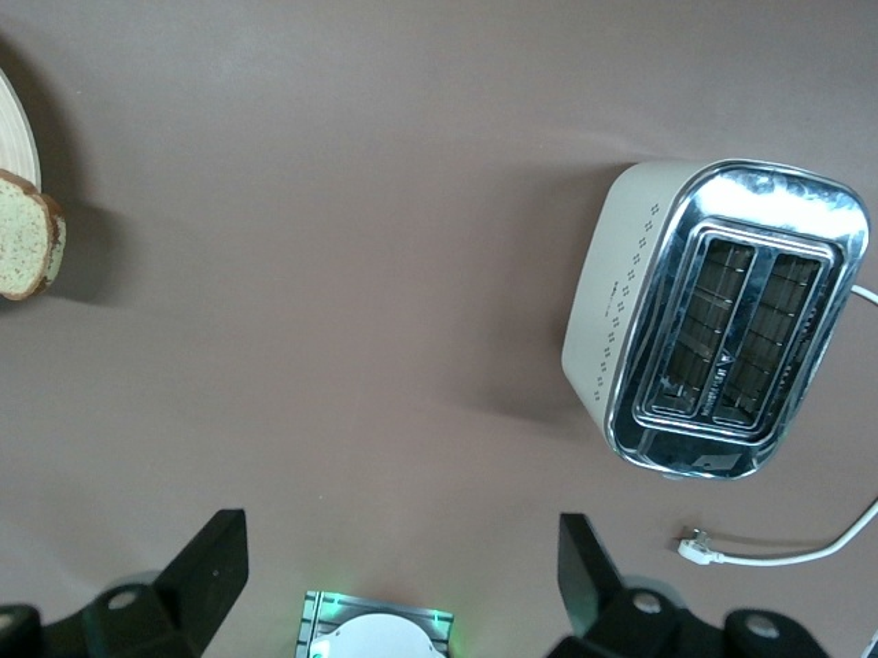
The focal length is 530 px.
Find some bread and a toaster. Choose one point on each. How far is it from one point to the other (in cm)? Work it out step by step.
Bread: pixel (32, 220), depth ≈ 47.7 cm
Toaster: pixel (720, 267), depth ≈ 41.2 cm
Difference in the image plane ≈ 59.2 cm
Depth difference = 47.7 − 41.2 = 6.5 cm
Distance = √(difference in the image plane² + depth difference²) = √(59.2² + 6.5²) = 59.6 cm
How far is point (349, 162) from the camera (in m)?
0.525
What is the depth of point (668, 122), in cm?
51.9
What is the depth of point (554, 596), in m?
0.690
